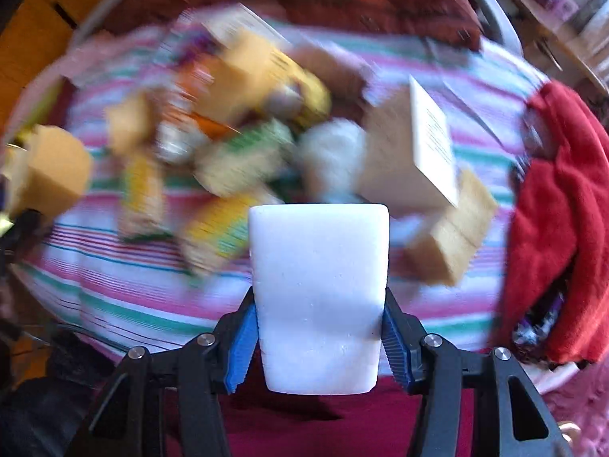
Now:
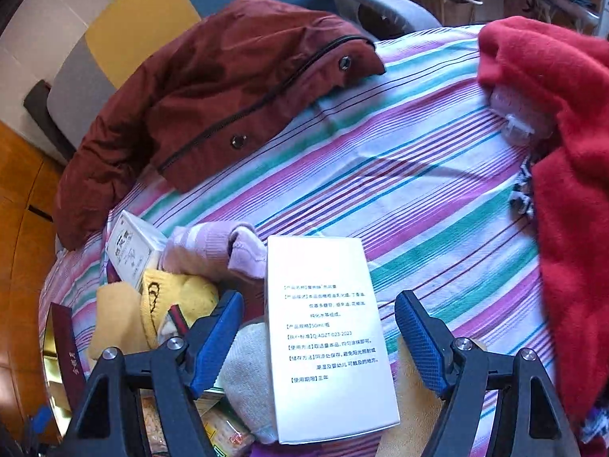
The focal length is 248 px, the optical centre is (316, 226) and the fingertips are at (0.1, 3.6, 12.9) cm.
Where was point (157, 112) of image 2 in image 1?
out of view
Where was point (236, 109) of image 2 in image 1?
[378, 5]
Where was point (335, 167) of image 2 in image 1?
[426, 78]
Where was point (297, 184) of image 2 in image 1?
[396, 71]
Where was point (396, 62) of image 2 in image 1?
[485, 55]
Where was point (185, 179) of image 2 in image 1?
[306, 17]
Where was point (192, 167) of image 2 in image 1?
[319, 14]
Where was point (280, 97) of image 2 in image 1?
[409, 19]
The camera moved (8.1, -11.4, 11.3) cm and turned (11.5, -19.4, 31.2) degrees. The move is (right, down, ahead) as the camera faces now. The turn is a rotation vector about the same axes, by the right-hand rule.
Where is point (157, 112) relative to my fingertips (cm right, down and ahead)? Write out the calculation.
Match in image 1: out of view, so can't triangulate
Estimated depth ≈ 21.1 cm
Right of the camera ≈ -17.7 cm
Down from the camera ≈ -12.6 cm
Offset = (right, down, depth) - fingertips = (-17.7, -12.6, 21.1) - (0.1, 3.6, 12.9) = (-17.8, -16.2, 8.2) cm
Would closing now pinch that exact spot? no
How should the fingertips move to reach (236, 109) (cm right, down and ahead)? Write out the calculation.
Match in image 1: (378, 5)
Lens distortion: too large to triangulate
Estimated depth ≈ 20.8 cm
Right of the camera ≈ -7.5 cm
Down from the camera ≈ -11.0 cm
Offset = (right, down, depth) - fingertips = (-7.5, -11.0, 20.8) - (0.1, 3.6, 12.9) = (-7.6, -14.6, 7.9) cm
Would closing now pinch that exact spot? no
